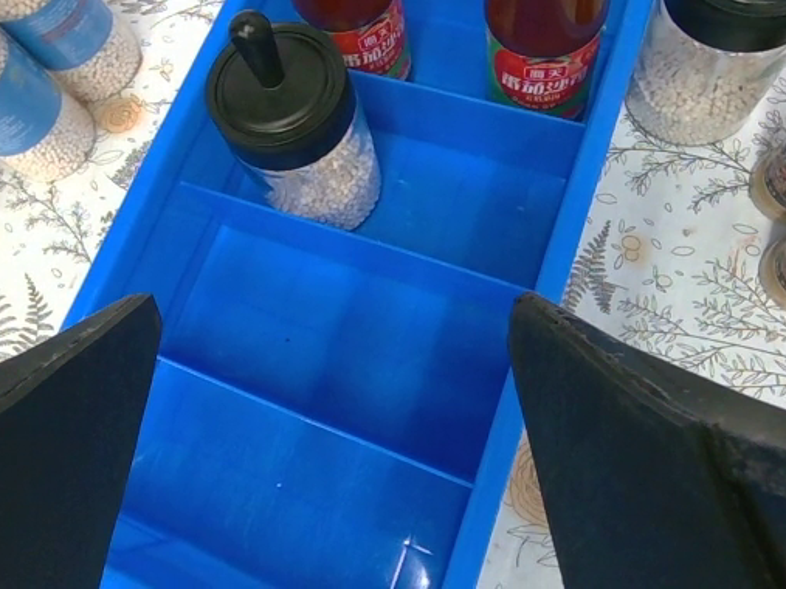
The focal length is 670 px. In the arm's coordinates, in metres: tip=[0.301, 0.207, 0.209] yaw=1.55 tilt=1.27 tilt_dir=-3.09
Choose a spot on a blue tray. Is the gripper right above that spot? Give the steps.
Blue tray: at (476, 179)
Spot straight below the gripper: (425, 409)
Error right in the image: about 0.034 m
Error up in the image: about 0.122 m
Image right, in the arm's axes = (cos(yaw), sin(yaw)) = (cos(1.55), sin(1.55)) = (0.021, 1.000)
Image up, in the arm's axes = (-sin(yaw), cos(yaw)) = (-1.000, 0.021)
Move = error right * image right + error up * image up = 0.034 * (0.021, 1.000) + 0.122 * (-1.000, 0.021) = (-0.121, 0.037) m
Goal = tip + move = (0.301, 0.207) + (-0.121, 0.037) = (0.180, 0.244) m
Distance to move = sqrt((-0.121)^2 + 0.037^2) = 0.127 m
Lined up (within 0.02 m)? 0.127 >= 0.02, so no
